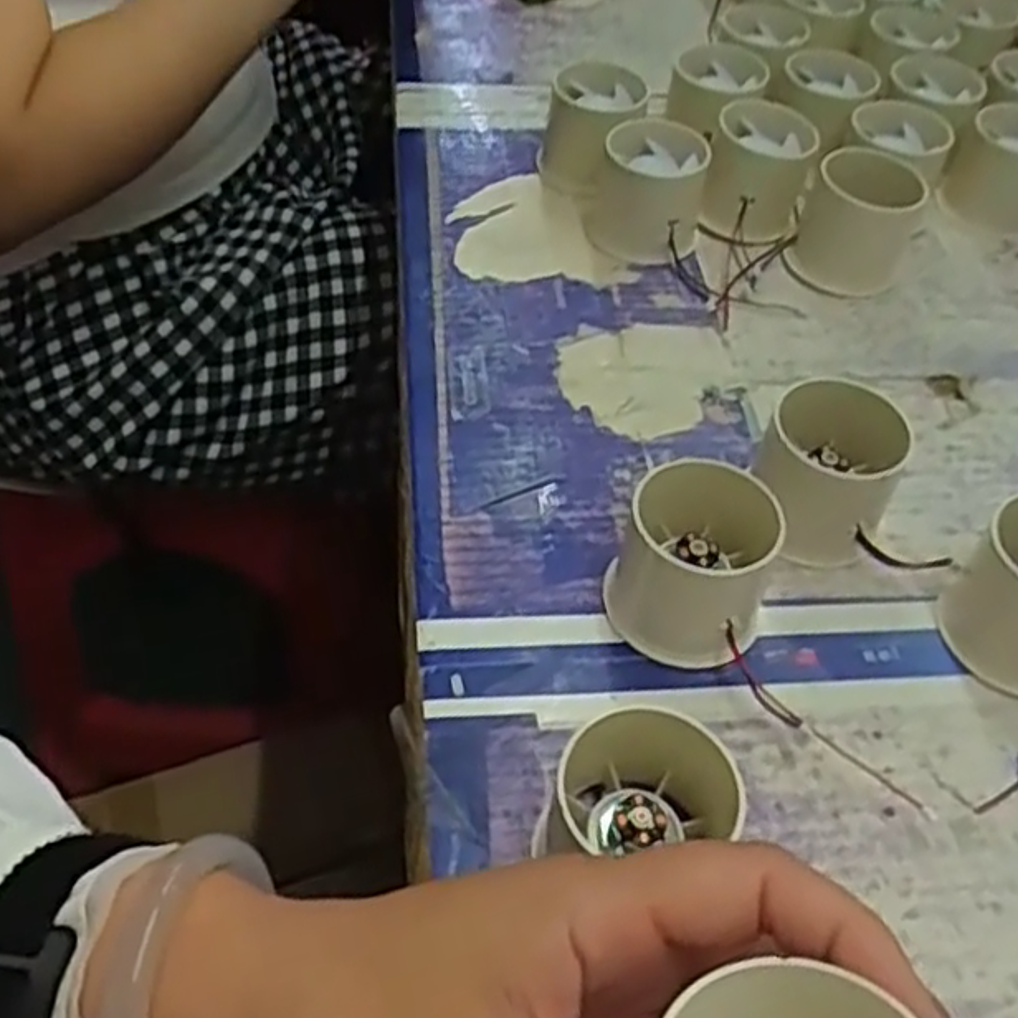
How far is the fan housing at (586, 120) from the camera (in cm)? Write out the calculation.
Opposite edges: (630, 70), (547, 184)
True size ≈ 7.5 cm
Size in the image = √((630 − 547)² + (184 − 70)²) = 141 px
Focal length ≈ 1060 px
Depth = focal length × true size ÷ size in the image = 1060 × 7.5 ÷ 141 = 56.4 cm
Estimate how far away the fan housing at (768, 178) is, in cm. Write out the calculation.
Opposite edges: (778, 102), (735, 239)
True size ≈ 7.3 cm
Size in the image = √((778 − 735)² + (239 − 102)²) = 144 px
Depth = focal length × true size ÷ size in the image = 1060 × 7.3 ÷ 144 = 53.7 cm
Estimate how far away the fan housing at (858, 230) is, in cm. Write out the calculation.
Opposite edges: (883, 152), (828, 294)
True size ≈ 7.3 cm
Size in the image = √((883 − 828)² + (294 − 152)²) = 152 px
Depth = focal length × true size ÷ size in the image = 1060 × 7.3 ÷ 152 = 50.9 cm
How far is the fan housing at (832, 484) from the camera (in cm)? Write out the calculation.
Opposite edges: (863, 384), (789, 561)
True size ≈ 7.1 cm
Size in the image = √((863 − 789)² + (561 − 384)²) = 192 px
Depth = focal length × true size ÷ size in the image = 1060 × 7.1 ÷ 192 = 39.2 cm
